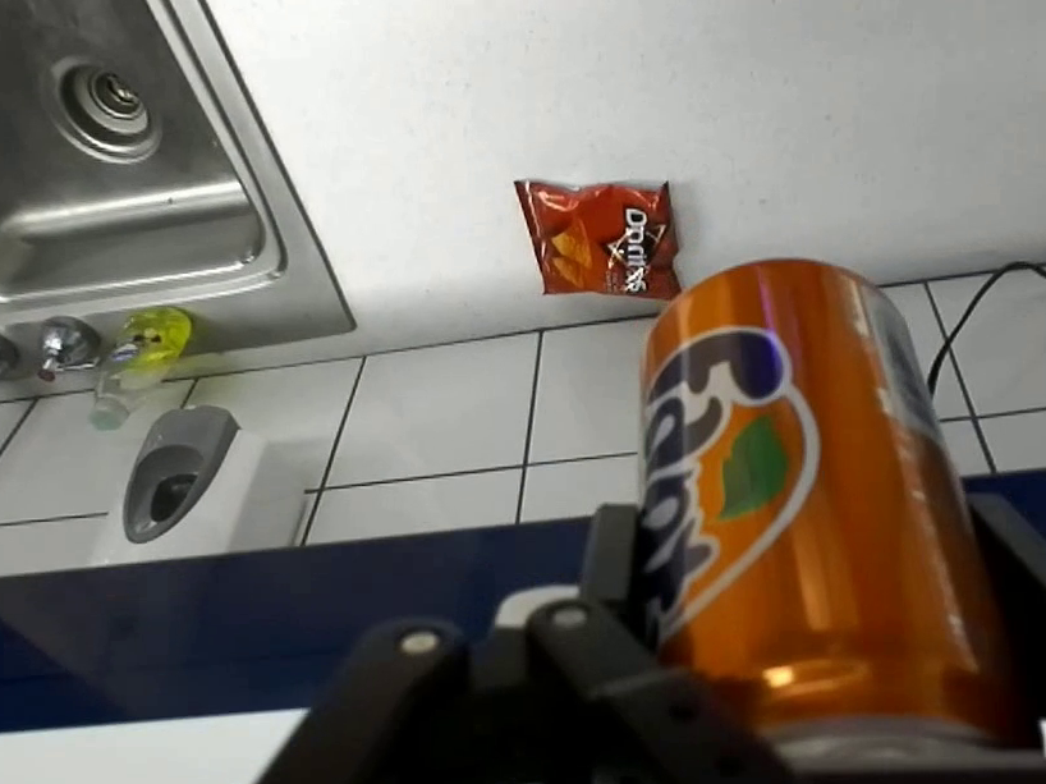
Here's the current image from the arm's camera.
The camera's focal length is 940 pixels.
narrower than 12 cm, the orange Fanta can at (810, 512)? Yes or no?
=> yes
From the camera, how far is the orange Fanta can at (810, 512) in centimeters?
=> Measured from the camera, the orange Fanta can at (810, 512) is 13.4 cm away.
